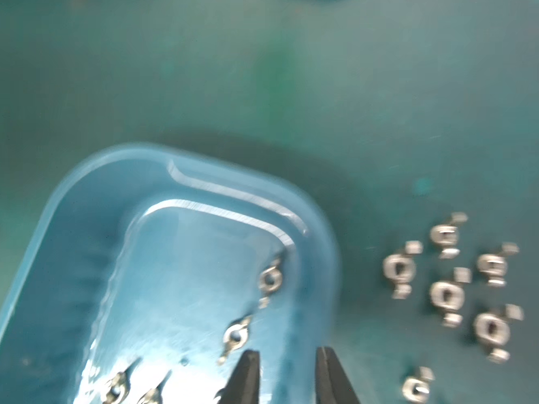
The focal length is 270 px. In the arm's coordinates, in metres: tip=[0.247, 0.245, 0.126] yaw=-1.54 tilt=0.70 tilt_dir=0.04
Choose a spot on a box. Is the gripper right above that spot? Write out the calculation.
Box: at (70, 271)
Going straight down, the gripper lands at: (270, 327)
Error right in the picture ≈ -0.128 m
Error up in the picture ≈ 0.035 m
Picture right, in the arm's axes = (cos(yaw), sin(yaw)) = (cos(-1.54), sin(-1.54)) = (0.031, -1.000)
Picture up, in the arm's axes = (-sin(yaw), cos(yaw)) = (1.000, 0.031)
Move = error right × picture right + error up × picture up = -0.128 × (0.031, -1.000) + 0.035 × (1.000, 0.031) = (0.031, 0.129) m
Target = tip + move = (0.247, 0.245) + (0.031, 0.129) = (0.278, 0.374) m
Distance to move = √(0.031² + 0.129²) = 0.133 m
Lined up (within 0.02 m)? 0.133 ≥ 0.02, so no
